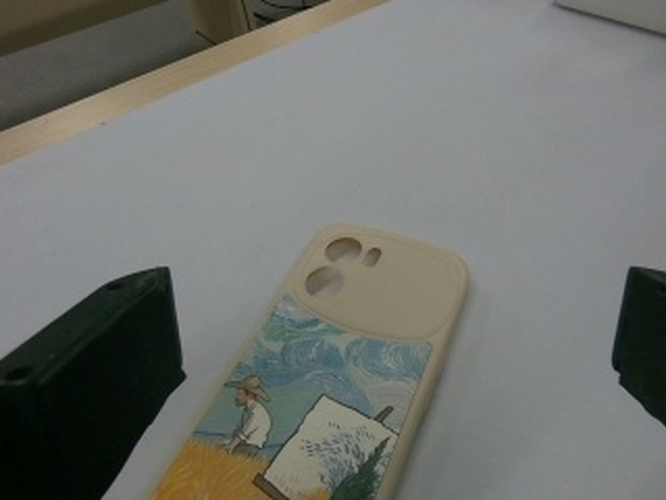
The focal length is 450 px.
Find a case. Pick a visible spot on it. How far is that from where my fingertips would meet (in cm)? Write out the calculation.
Where the fingertips would meet: at (401, 276), depth ≈ 11.2 cm
Case: at (356, 353), depth ≈ 19.7 cm
Forward = object depth - fingertip depth = 19.7 - 11.2 = 8.5 cm
Right of the fingertips ≈ -1.1 cm
Down from the fingertips ≈ 3.9 cm
Distance = √(forward² + right² + down²) = √(8.5² + (-1.1)² + 3.9²) = 9.4 cm
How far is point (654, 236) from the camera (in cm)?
23.3
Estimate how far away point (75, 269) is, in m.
0.242
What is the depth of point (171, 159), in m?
0.304
